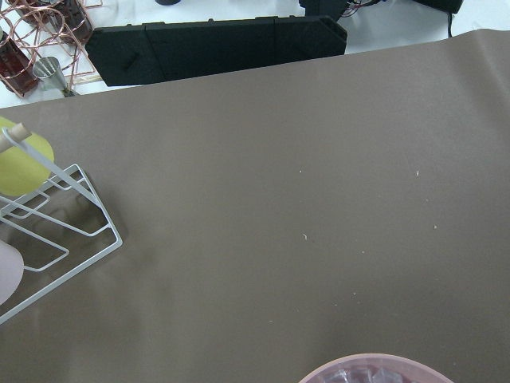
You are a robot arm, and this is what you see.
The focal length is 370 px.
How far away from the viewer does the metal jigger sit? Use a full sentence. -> The range from the camera to the metal jigger is 56 cm.
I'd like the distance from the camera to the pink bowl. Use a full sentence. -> Looking through the camera, the pink bowl is about 31 cm away.
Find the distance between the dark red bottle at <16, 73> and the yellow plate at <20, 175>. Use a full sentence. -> The Euclidean distance from the dark red bottle at <16, 73> to the yellow plate at <20, 175> measures 34 cm.
